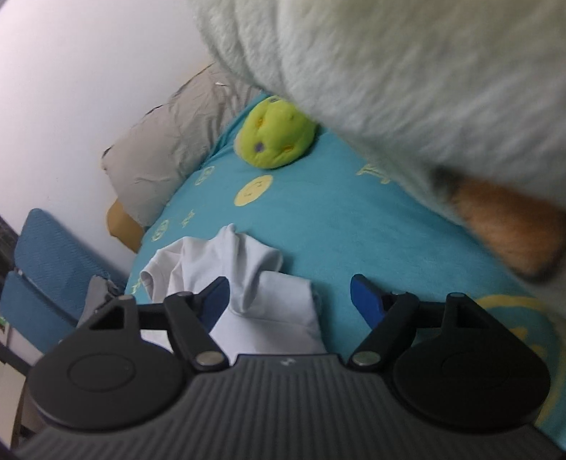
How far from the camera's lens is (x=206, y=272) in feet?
0.835

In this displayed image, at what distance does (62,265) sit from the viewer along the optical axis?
0.916 meters

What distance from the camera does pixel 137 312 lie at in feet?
0.253

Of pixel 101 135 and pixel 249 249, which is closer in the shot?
pixel 249 249

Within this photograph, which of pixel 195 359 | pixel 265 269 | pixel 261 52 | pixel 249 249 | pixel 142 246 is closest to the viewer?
pixel 195 359

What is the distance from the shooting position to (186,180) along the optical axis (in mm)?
833

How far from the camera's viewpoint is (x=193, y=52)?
862 millimetres

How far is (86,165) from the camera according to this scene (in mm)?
873

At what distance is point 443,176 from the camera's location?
0.245 feet

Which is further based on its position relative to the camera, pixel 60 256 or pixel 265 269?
pixel 60 256

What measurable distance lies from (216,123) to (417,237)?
764 millimetres

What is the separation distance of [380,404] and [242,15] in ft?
0.379

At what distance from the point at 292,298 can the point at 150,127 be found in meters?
0.874

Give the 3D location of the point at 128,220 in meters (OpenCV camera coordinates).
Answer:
(-0.583, -0.030, 0.885)

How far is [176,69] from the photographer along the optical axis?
2.843ft

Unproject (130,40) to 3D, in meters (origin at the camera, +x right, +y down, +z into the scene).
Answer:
(-0.633, -0.762, 0.748)

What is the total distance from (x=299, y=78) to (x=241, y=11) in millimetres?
33
